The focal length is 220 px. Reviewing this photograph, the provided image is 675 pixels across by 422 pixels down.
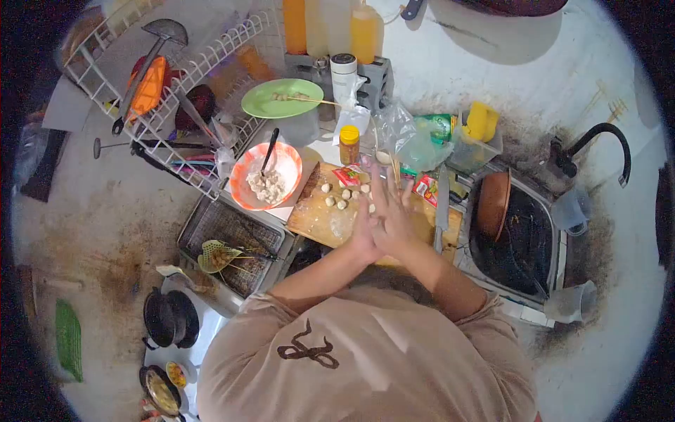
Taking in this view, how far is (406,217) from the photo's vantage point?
35.0cm

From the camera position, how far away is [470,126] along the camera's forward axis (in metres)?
0.445

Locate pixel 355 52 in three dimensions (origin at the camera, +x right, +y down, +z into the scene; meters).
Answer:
(0.036, -0.432, 0.446)

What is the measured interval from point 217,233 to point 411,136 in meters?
0.767

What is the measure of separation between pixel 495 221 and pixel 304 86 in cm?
64.2

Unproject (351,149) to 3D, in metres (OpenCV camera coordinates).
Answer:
(0.023, -0.160, 0.502)

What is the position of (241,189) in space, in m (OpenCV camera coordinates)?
(-0.255, -0.068, 0.503)

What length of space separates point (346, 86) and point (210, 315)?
0.812m

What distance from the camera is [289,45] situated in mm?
472

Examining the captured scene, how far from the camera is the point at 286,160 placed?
21.01 inches

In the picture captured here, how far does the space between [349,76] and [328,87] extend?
7.9 cm

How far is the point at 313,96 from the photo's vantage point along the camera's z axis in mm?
502

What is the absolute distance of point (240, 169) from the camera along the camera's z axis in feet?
1.630

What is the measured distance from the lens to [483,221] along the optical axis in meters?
0.510

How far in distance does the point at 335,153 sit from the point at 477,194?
431 mm

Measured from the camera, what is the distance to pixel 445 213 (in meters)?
0.489

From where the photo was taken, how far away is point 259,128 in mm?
596
